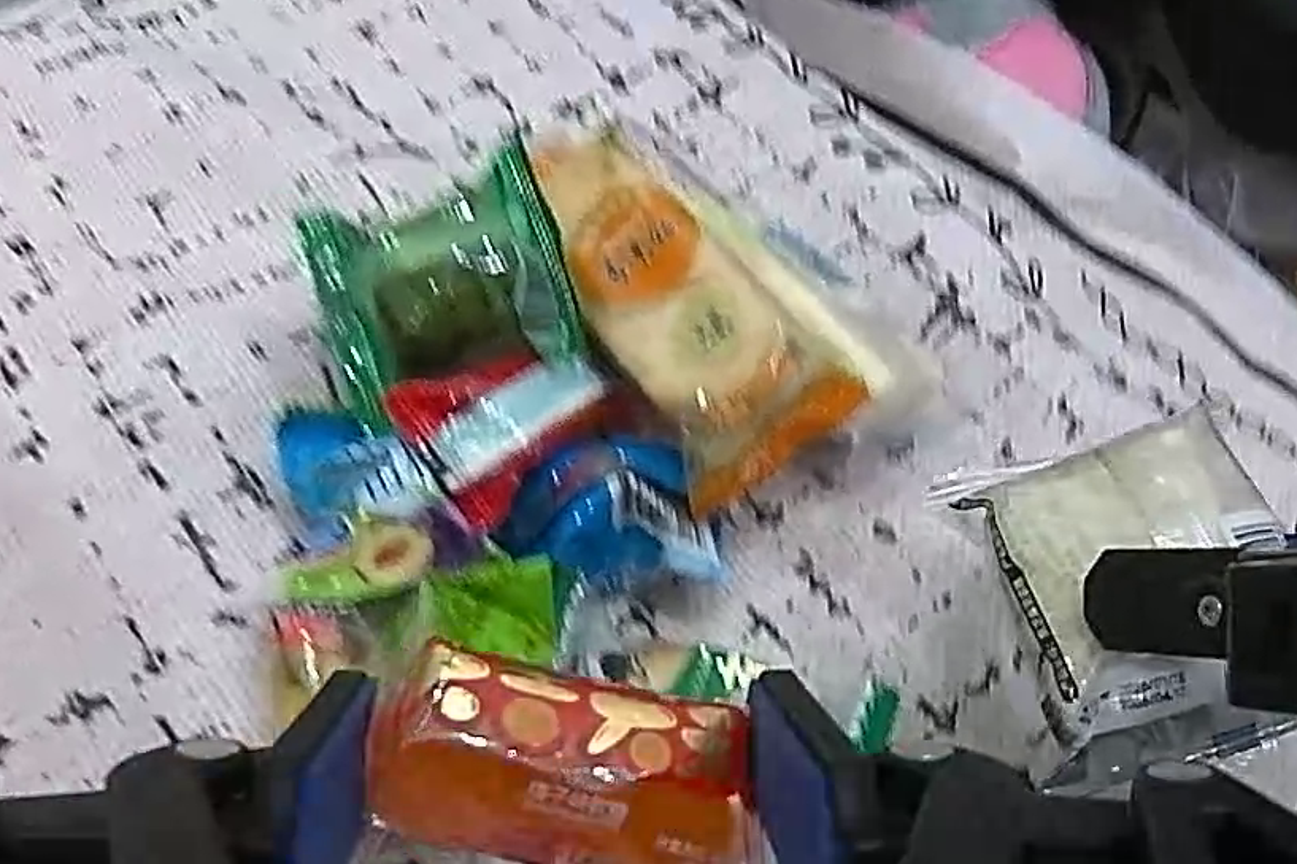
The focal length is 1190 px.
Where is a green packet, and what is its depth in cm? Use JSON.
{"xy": [459, 283], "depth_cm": 25.0}
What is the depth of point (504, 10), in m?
0.39
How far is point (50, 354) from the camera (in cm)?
27.6
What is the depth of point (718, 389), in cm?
25.4
